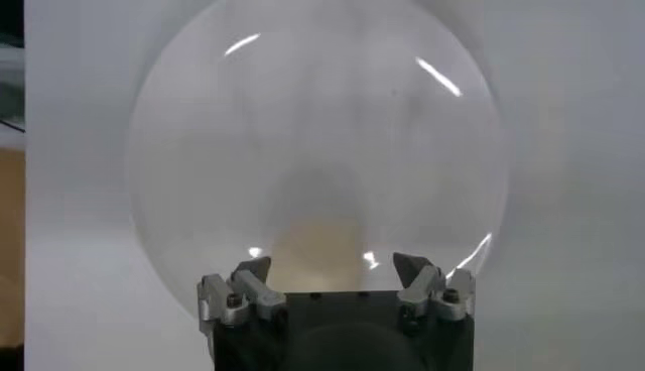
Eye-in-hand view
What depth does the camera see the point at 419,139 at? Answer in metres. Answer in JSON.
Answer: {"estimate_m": 0.297}
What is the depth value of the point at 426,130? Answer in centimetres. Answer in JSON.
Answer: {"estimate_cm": 29.6}
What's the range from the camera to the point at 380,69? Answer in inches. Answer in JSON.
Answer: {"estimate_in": 11.5}
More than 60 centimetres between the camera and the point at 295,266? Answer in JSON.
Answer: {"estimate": false}
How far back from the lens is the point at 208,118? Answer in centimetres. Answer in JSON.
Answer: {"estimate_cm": 28.1}
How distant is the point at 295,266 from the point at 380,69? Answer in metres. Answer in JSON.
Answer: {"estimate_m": 0.189}
